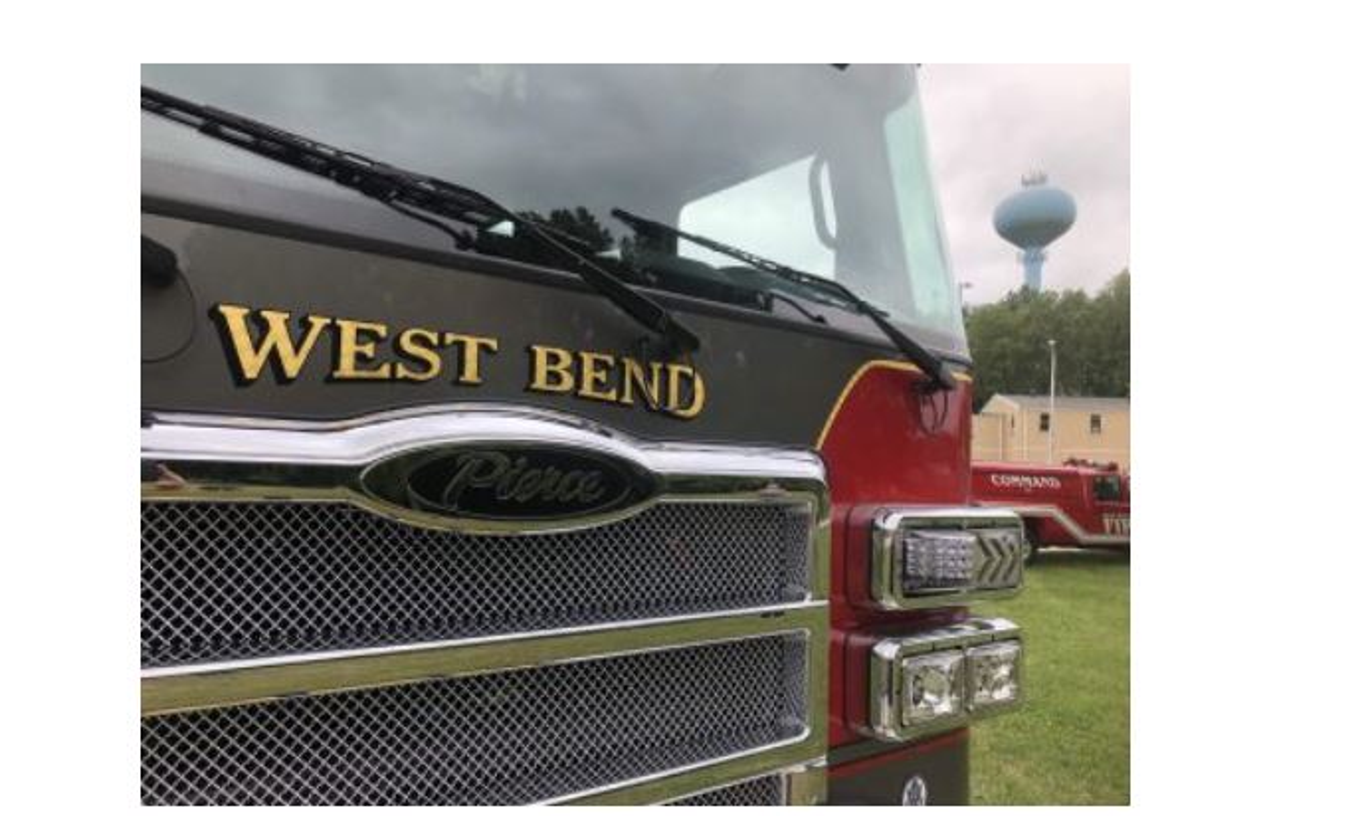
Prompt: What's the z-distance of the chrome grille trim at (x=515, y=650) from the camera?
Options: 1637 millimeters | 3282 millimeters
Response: 1637 millimeters

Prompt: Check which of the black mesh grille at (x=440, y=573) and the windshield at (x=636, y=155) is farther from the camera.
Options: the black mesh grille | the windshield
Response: the windshield

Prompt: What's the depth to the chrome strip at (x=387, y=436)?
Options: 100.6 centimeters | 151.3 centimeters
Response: 151.3 centimeters

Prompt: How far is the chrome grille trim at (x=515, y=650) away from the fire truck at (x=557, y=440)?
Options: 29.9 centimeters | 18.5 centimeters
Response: 29.9 centimeters

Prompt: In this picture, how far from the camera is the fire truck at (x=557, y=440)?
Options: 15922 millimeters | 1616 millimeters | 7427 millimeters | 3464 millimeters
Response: 1616 millimeters

